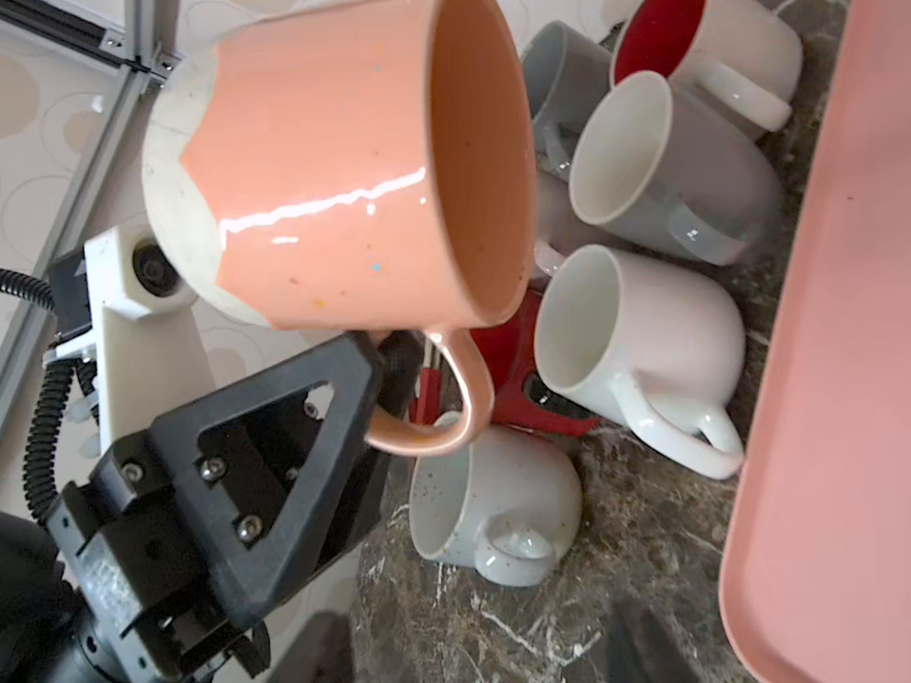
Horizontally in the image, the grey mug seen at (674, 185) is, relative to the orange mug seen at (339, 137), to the right.
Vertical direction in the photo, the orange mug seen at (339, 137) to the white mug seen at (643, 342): down.
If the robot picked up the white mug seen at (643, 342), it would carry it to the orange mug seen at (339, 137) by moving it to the left in the frame.
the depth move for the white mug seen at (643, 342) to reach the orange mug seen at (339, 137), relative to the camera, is closer
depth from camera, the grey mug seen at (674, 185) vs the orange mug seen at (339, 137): farther
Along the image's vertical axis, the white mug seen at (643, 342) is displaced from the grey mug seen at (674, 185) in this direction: down.
